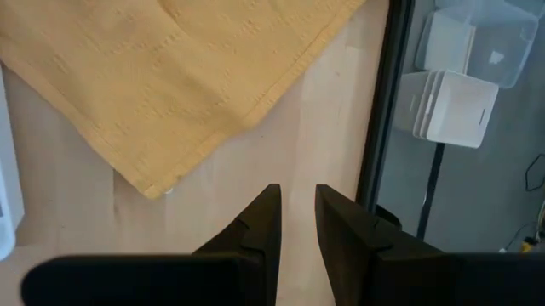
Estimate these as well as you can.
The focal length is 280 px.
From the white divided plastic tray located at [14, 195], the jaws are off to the right as seen in the photo.
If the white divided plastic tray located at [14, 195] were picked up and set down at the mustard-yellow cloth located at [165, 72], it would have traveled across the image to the right.
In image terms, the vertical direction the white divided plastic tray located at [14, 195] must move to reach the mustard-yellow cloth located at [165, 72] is up.
